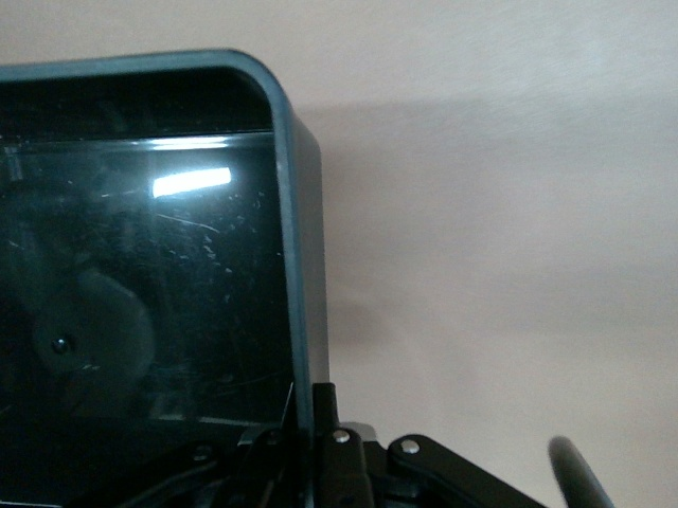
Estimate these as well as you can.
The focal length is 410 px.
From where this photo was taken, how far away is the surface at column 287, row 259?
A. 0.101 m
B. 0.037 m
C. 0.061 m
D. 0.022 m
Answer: A.
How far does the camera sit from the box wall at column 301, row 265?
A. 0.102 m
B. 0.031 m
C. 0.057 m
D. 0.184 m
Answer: A.
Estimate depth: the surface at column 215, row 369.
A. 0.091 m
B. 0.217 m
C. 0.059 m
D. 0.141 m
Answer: B.
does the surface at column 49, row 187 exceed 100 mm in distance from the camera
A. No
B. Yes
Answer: B.
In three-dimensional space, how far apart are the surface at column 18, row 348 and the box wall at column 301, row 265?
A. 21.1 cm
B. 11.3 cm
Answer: A.
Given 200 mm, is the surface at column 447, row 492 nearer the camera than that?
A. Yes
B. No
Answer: A.
